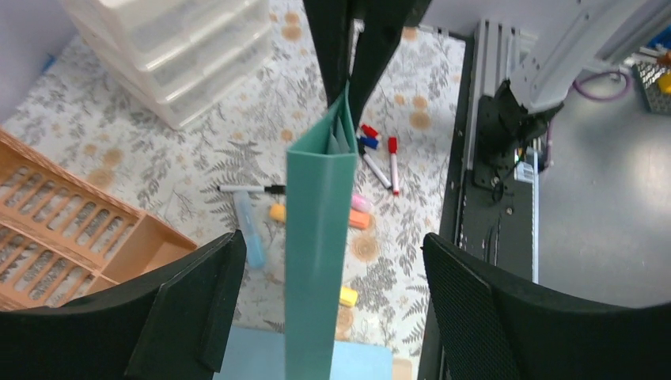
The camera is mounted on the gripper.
1. If the photo is rotated 90 degrees clockwise, which ends up farther right: the thin teal plastic folder or the blue tube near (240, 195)?
the blue tube
2. Hand placement for shoving the blue tube toward the gripper: left or right side of it, from the camera's view?
left
3. Cropping in from just one edge, from which edge, top or bottom, would the thin teal plastic folder survive longer than the blue tube?
top
